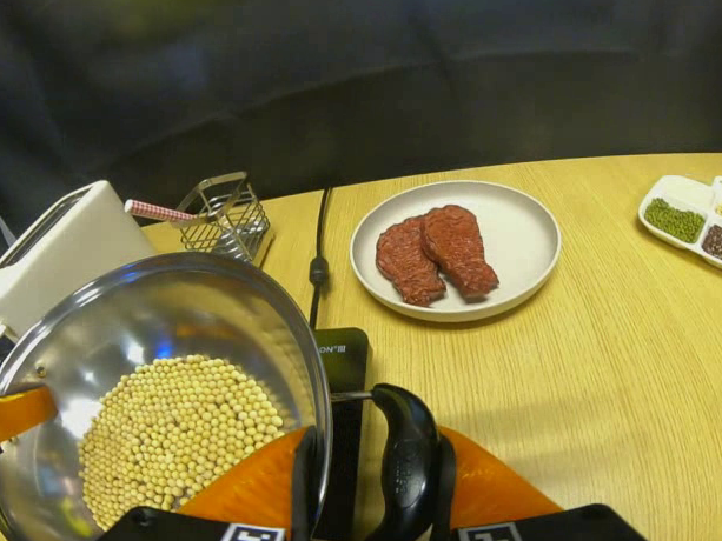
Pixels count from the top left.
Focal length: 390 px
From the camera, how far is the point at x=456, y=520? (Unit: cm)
Roughly 7.3 centimetres

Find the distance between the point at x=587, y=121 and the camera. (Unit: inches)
Roughly 17.6 inches

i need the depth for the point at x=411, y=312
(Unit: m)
Roughly 0.311 metres

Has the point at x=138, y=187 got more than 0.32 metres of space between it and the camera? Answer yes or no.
Yes

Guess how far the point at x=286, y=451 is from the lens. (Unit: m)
Roughly 0.117 metres

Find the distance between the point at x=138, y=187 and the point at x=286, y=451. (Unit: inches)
Roughly 25.4 inches

